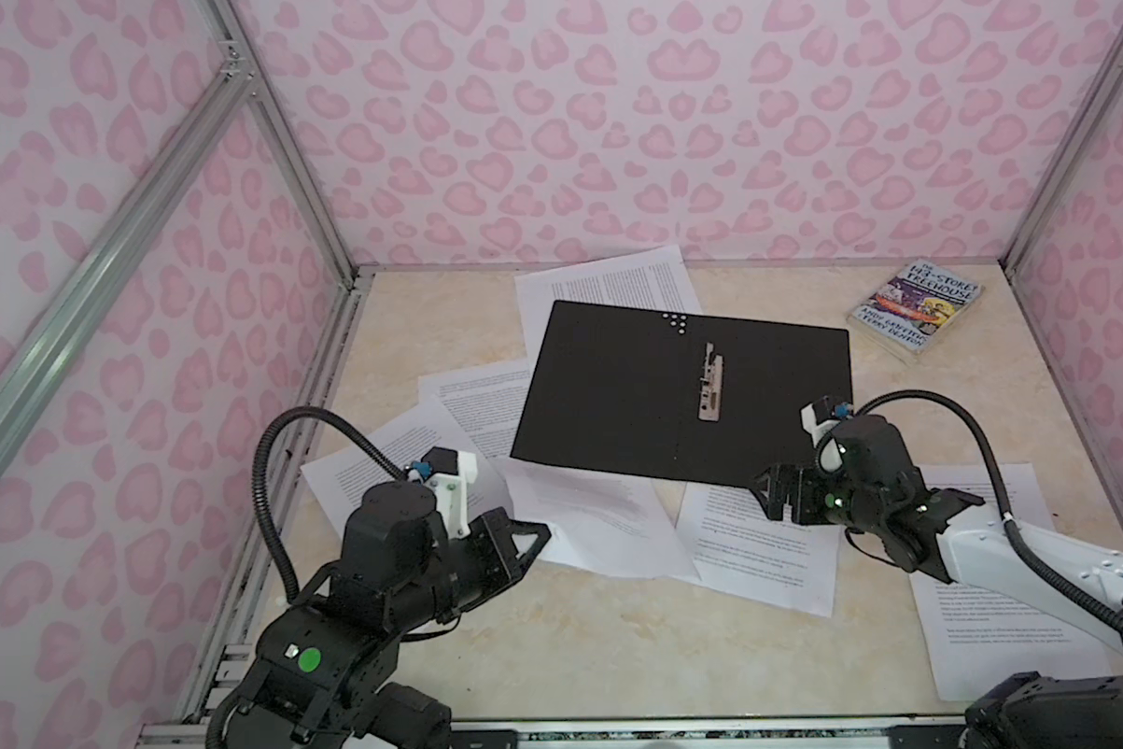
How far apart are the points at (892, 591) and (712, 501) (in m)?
0.249
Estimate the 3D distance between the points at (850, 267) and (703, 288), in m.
0.273
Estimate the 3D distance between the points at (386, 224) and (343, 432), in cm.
65.8
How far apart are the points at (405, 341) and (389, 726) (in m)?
0.622
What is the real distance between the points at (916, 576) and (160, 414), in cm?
93.6
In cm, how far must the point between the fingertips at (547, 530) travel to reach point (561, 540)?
1.7
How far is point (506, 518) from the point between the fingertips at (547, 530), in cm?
8.8
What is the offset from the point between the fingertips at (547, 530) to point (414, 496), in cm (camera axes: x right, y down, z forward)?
-8.4, -7.5, -16.1
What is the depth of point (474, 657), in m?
0.829
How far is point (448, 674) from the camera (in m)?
0.814
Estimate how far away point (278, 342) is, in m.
1.069
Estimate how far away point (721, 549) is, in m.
0.904
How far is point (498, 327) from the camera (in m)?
1.148
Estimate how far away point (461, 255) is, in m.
1.253
